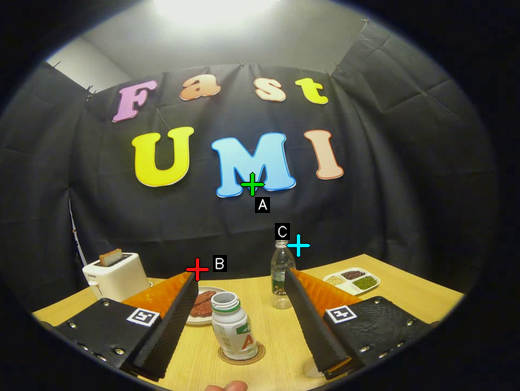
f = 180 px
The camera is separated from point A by 76 cm.
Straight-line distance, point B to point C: 46 cm.
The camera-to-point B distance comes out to 67 cm.
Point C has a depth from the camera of 77 cm.
